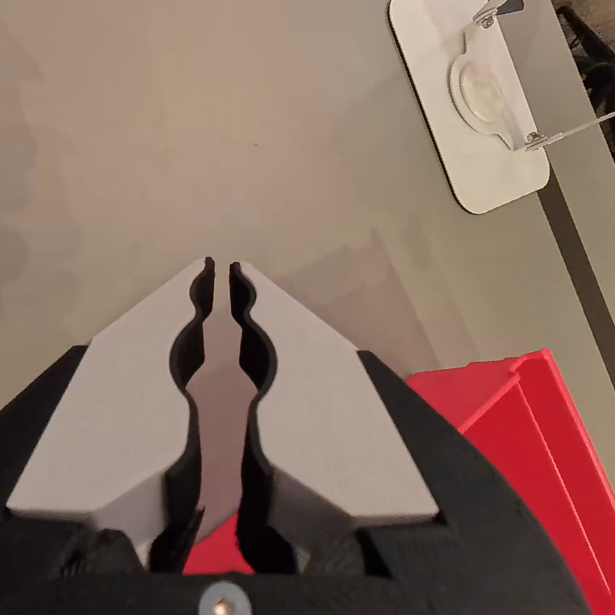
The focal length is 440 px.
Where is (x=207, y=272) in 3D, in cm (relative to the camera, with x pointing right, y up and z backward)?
(-3.1, 1.0, -12.6)

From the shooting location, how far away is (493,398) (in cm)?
28.0

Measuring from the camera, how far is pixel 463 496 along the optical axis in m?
0.072

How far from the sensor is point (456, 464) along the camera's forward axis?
0.253 ft

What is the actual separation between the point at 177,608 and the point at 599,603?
427 mm

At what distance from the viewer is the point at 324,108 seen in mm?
379

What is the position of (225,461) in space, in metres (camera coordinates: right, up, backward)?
(-0.057, -0.102, -0.285)

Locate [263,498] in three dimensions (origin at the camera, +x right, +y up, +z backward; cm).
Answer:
(-0.8, -3.2, -7.3)

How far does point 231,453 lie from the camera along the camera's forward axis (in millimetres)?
289

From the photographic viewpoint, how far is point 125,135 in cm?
27.4

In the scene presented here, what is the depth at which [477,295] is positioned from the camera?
45.9 centimetres

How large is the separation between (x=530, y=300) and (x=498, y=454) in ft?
0.640

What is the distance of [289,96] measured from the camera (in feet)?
1.181

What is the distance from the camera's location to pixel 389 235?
40.3 centimetres
